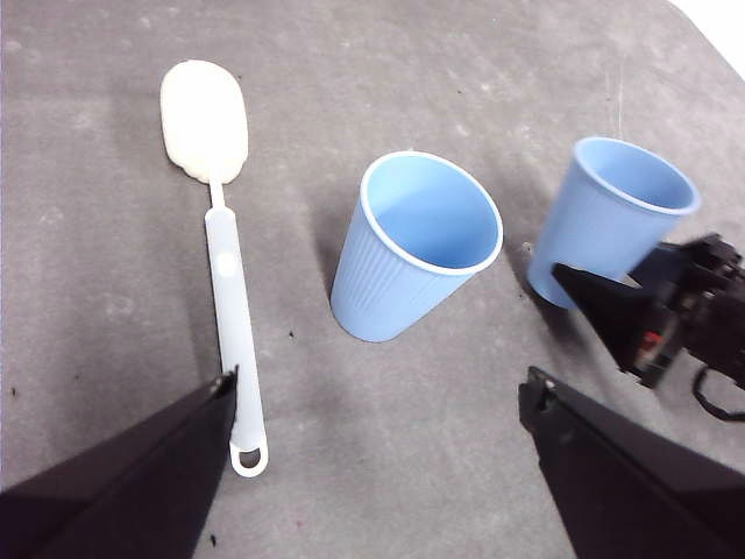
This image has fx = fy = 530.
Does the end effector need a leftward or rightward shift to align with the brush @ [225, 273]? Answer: left
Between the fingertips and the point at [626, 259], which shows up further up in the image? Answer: The point at [626, 259] is further up in the image.
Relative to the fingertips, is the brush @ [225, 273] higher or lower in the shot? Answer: In the shot, the brush @ [225, 273] appears higher than the fingertips.
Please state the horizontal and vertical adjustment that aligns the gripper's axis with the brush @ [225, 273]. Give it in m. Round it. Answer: Shift 0.09 meters left and 0.04 meters down.
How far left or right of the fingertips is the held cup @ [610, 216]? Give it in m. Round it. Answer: It's 0.14 meters right.
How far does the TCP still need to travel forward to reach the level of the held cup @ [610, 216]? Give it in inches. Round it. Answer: Close to 8 inches.
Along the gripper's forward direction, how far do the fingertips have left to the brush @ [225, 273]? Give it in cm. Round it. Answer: 18 centimeters in the pointing direction.
